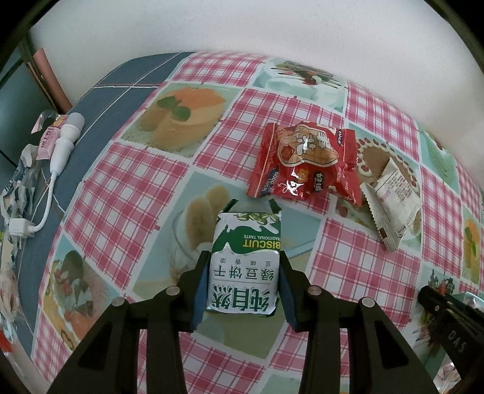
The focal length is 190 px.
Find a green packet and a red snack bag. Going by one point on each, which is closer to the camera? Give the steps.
Green packet: at (244, 263), depth ≈ 10.1 cm
Red snack bag: at (305, 159), depth ≈ 12.2 cm
Comparison: 10.1 < 12.2
Closer to the camera: green packet
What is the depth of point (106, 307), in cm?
11.0
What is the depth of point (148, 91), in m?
0.22
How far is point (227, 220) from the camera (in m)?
0.11
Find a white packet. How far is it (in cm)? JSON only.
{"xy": [394, 204], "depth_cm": 11.7}
